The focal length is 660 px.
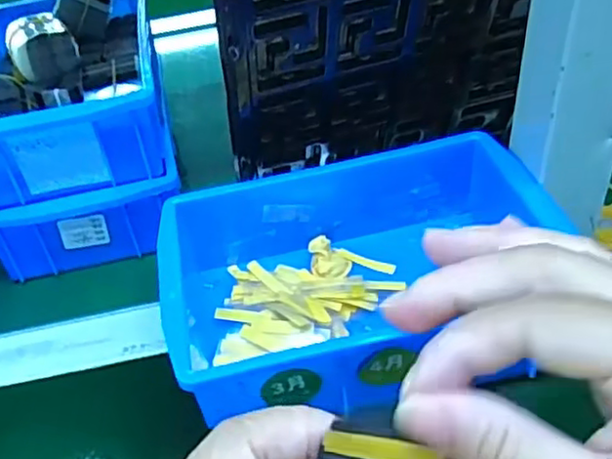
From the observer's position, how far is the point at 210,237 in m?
0.40

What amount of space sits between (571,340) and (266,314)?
221 millimetres

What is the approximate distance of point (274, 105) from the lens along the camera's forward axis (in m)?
0.38

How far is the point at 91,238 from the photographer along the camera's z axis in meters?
0.42

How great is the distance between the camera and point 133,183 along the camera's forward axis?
40.3 cm

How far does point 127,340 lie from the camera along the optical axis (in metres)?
0.39

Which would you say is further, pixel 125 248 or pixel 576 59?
pixel 125 248

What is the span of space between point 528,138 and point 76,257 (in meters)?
0.29

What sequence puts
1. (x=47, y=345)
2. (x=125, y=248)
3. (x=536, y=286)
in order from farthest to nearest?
(x=125, y=248), (x=47, y=345), (x=536, y=286)

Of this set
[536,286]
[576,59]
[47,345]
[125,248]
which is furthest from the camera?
[125,248]

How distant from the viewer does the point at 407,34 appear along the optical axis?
0.37m

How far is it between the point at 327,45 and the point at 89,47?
0.704 ft

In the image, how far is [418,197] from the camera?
1.378 feet

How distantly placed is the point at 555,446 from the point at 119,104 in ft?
0.96

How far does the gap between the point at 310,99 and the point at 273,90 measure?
0.03m

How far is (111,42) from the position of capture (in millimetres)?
482

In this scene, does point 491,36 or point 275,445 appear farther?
point 491,36

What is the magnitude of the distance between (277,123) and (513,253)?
0.23 meters

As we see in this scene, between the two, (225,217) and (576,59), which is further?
(225,217)

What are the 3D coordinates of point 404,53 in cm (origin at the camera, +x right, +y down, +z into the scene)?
(5.6, -10.1, 37.9)

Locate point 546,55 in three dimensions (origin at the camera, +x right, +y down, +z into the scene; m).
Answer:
(0.115, -0.084, 0.326)

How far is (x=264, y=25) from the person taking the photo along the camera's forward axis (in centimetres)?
33.2

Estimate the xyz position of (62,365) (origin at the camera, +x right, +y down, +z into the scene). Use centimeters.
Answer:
(-14.1, 7.9, 37.3)
